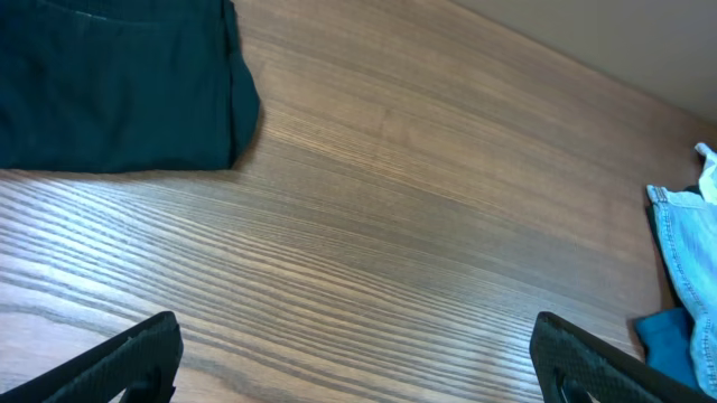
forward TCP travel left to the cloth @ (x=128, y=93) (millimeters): 290
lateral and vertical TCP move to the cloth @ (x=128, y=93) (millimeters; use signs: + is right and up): (-225, 13)
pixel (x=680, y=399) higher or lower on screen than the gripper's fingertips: lower
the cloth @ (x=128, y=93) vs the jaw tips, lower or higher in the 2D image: higher
